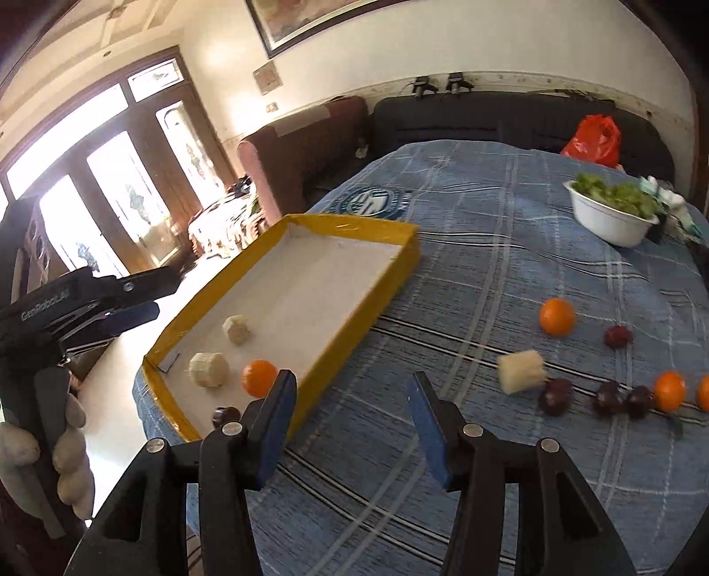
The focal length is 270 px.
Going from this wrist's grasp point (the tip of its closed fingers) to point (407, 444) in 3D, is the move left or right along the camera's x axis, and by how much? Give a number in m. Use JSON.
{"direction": "right", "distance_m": 0.041}

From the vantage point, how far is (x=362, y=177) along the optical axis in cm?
54.5

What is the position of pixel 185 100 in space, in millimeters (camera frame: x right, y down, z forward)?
(-1927, -2409, 2049)

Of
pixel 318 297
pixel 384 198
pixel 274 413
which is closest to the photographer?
pixel 274 413

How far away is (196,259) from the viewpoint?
255.9 centimetres

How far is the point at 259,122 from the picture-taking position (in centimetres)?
219.3

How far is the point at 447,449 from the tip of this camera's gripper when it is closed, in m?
0.066

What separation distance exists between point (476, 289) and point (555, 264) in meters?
0.102

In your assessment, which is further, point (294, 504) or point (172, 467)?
point (294, 504)

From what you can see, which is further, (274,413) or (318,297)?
(318,297)

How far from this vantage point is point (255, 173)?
49.31 inches

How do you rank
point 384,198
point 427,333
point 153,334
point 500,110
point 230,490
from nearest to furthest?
point 230,490 < point 427,333 < point 384,198 < point 500,110 < point 153,334

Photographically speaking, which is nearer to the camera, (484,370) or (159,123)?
(484,370)

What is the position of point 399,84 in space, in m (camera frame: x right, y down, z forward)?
(0.320, -1.462, 1.333)

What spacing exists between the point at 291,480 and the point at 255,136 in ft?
4.648

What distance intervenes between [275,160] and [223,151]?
222.5cm

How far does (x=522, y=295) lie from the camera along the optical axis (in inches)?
9.24

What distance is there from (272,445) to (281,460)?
0.141 m

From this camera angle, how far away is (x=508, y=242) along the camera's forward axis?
0.275 meters

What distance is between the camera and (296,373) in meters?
0.248

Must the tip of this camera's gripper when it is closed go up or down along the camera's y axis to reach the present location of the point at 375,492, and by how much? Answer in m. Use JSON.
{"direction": "down", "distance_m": 0.092}

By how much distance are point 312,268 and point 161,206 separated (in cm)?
301.8

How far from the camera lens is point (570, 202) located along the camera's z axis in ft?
1.011

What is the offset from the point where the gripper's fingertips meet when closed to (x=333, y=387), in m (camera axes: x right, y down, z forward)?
(-0.016, 0.034, 0.100)

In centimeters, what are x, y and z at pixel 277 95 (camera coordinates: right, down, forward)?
(-66.2, -190.8, 184.8)

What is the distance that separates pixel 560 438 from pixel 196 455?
0.218 meters

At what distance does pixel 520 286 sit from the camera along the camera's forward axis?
243mm
